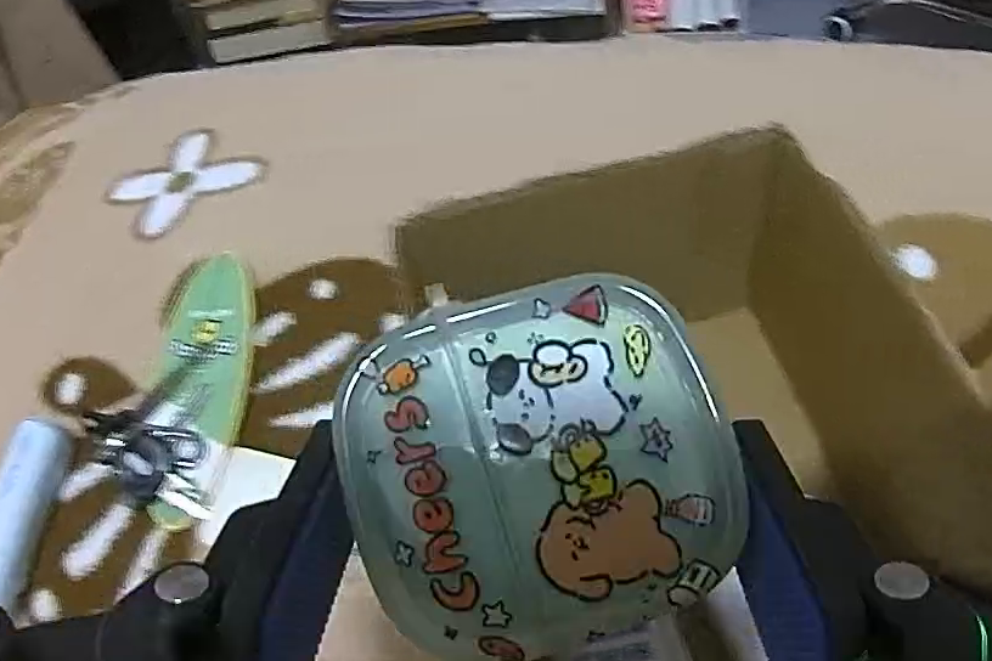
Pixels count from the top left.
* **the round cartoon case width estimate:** 5.4 cm
